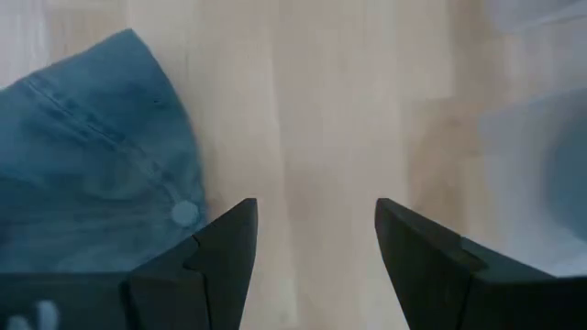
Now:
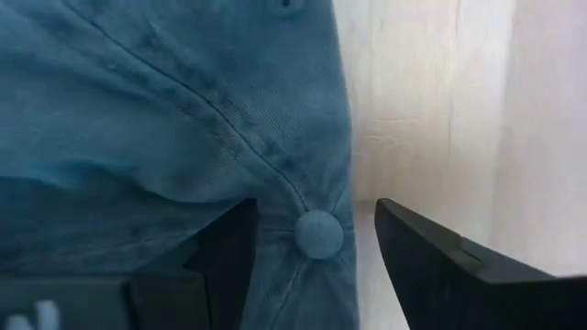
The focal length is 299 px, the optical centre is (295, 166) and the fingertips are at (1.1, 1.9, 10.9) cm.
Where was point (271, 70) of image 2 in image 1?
[153, 130]
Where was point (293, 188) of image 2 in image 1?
[171, 189]
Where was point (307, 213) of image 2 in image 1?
[179, 202]
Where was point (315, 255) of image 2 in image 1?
[184, 225]
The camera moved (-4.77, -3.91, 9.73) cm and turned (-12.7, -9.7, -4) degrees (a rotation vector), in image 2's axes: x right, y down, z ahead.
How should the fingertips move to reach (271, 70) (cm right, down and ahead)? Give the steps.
Same point in image 1: (153, 130)
Lens distortion: small
Corrected for the turn = (153, 130) rotated by (12.7, 9.7, 4) degrees = (210, 56)
Disparity in x = 210 − 271 = -61 px
Pixels from centre = 210 − 295 = -85 px
Depth = (focal length × move right − pixels from centre × move ahead) / disparity = (299 × (-4.77) − (-85) × 9.73) / (-61) = (-1426.23 − (-827.05)) / (-61) = -599.18 / (-61) = 9.8 cm
Right of the camera = (x − centre x) × depth / focal length = (271 − 295) × 9.8 / 299 = -0.8 cm
Down from the camera = (y − centre y) × depth / focal length = (70 − 166) × 9.8 / 299 = -3.1 cm
From the fingertips = (right, down, depth) − fingertips = (-0.8, -3.1, 9.8) − (1.1, 1.9, 10.9) = (-1.9, -5.0, -1.1) cm
If I closed now, would that point be between the fingertips? no
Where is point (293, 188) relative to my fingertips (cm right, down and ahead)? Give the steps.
Same point in image 1: (171, 189)
Lens distortion: small
Corrected for the turn = (171, 189) rotated by (12.7, 9.7, 4) degrees = (227, 116)
Disparity in y = 116 − 188 = -72 px
Pixels from centre = 116 − 166 = -50 px
Depth = (focal length × move down − pixels from centre × move ahead) / disparity = (299 × (-3.91) − (-50) × 9.73) / (-72) = (-1169.09 − (-486.5)) / (-72) = -682.59 / (-72) = 9.5 cm
Right of the camera = (x − centre x) × depth / focal length = (293 − 295) × 9.5 / 299 = -0.1 cm
Down from the camera = (y − centre y) × depth / focal length = (188 − 166) × 9.5 / 299 = 0.7 cm
From the fingertips = (right, down, depth) − fingertips = (-0.1, 0.7, 9.5) − (1.1, 1.9, 10.9) = (-1.2, -1.2, -1.4) cm
If I closed now, would that point be between the fingertips? maybe
